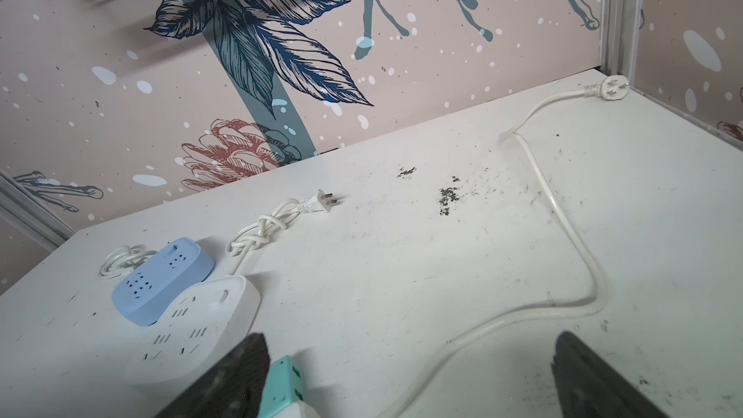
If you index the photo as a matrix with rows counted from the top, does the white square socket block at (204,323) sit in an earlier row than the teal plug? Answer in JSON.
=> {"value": "yes"}
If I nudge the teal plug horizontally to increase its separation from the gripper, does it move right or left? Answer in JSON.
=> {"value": "left"}
